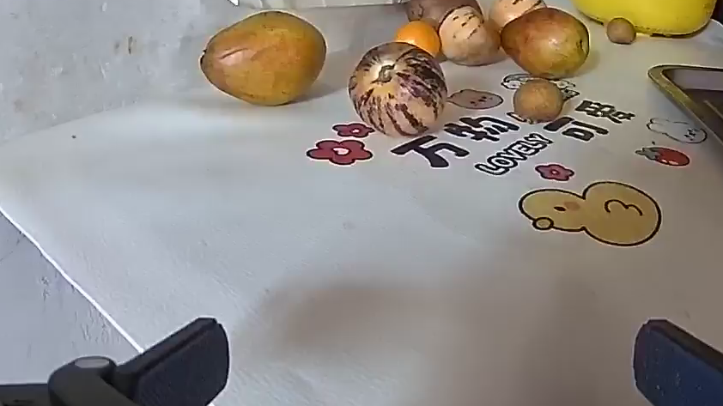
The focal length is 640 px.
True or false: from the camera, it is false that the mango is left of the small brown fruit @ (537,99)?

False

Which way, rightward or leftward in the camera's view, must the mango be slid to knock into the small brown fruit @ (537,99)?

Rightward

